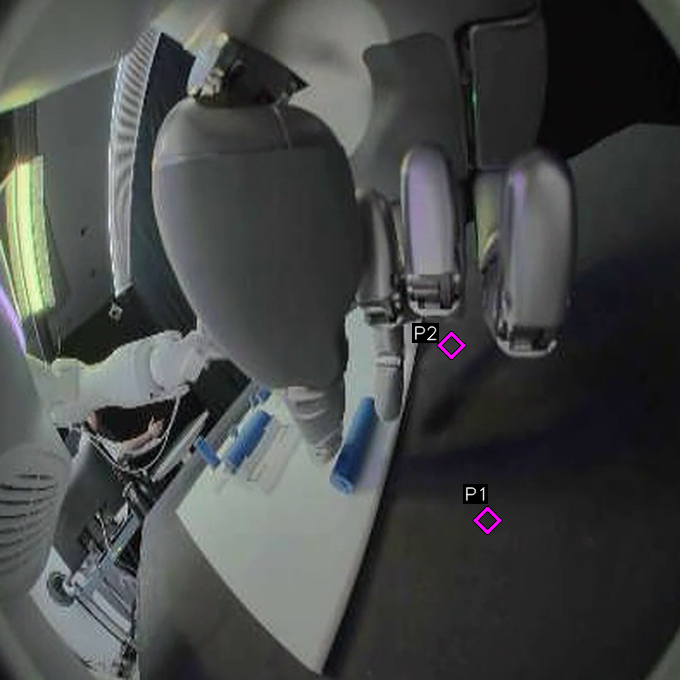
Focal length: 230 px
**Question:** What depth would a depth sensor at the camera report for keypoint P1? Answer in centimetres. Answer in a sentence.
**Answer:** Its depth is about 6.3 cm.

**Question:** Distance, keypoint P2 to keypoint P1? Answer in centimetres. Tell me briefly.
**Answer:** Around 10.2 cm.

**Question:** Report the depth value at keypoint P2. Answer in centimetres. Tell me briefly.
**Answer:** Close to 15.0 cm.

